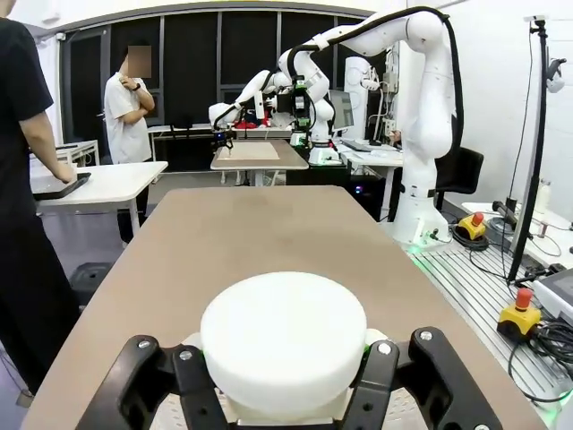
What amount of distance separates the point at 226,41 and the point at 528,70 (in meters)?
3.951

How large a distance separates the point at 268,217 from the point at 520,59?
10.156ft

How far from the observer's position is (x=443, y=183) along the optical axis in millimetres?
2419

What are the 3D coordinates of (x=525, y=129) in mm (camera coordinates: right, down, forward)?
(2241, -848, 2346)

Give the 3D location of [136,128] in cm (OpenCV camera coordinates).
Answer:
(-118.3, -72.9, 231.7)

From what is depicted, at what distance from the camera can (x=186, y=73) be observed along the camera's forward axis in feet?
14.095

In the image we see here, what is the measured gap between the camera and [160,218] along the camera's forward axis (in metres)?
0.801

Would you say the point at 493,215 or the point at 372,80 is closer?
the point at 493,215

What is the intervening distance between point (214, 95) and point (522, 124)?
4027mm

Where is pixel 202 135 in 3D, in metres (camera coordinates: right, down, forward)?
(-1.197, -1.224, 4.475)

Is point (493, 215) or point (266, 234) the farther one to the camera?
point (493, 215)

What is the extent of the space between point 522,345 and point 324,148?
1.742 m

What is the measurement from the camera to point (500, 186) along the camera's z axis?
279.9cm

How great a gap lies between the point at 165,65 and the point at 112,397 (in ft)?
16.501

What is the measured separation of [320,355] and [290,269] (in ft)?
1.628

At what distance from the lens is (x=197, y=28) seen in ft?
13.347

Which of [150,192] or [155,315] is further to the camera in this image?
[150,192]

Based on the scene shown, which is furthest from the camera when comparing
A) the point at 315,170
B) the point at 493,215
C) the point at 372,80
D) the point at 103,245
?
the point at 372,80

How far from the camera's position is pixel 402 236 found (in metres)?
0.985

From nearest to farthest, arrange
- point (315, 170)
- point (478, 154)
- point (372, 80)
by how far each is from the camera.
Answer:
point (315, 170) < point (478, 154) < point (372, 80)

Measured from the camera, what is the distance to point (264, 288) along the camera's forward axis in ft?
0.374

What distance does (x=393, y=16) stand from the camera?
2.522 ft

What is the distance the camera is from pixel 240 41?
4277 mm
